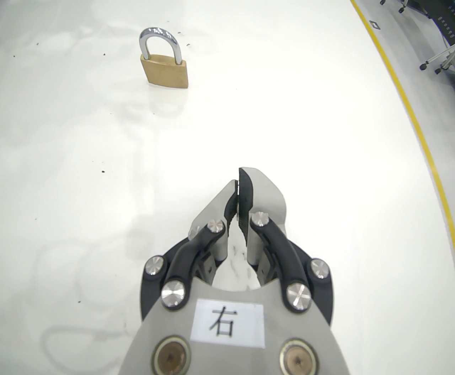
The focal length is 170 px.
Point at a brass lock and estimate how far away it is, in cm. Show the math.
Position in the image: (165, 73)
Endpoints: (159, 27), (165, 86)
Size in the image = √((165 − 159)² + (86 − 27)²) = 59 px
Physical size ≈ 6.0 cm
Depth = focal length × physical size / size in the image = 170 × 6.0 / 59 = 17.3 cm
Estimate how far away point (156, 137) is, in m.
0.178
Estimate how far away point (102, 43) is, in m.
0.194
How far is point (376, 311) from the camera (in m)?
0.172
